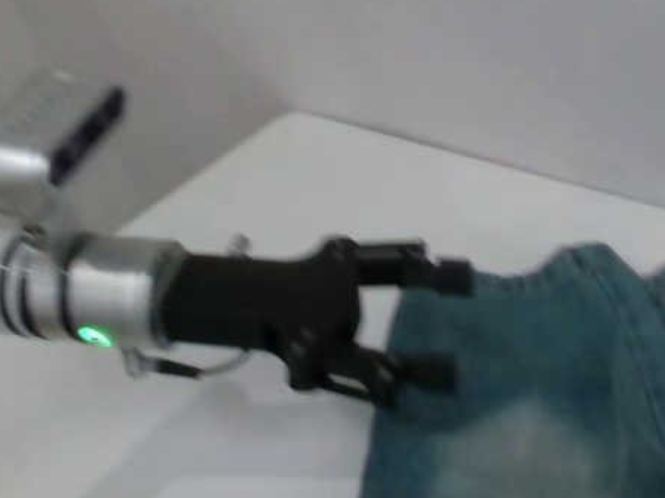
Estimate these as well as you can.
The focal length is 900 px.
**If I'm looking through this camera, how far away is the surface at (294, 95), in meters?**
I'd say 0.989 m.

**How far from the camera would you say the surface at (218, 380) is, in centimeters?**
It's 70.3 cm away.

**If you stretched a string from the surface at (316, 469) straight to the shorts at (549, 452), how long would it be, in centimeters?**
That's roughly 15.5 cm.

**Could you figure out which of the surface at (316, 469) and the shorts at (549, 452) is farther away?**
the surface at (316, 469)

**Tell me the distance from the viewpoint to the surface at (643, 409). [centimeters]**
About 49.4 cm from the camera.

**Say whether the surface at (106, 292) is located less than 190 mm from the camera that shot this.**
No.

